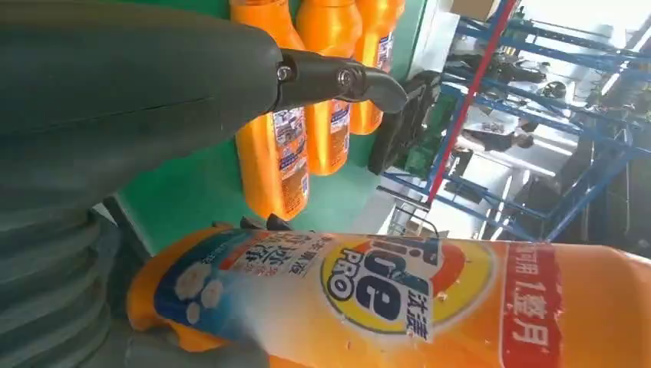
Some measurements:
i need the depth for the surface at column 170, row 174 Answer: 0.281 m
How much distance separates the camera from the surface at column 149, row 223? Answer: 0.278 m
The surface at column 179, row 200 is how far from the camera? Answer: 0.302 m
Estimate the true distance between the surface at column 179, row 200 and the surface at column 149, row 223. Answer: 0.034 m
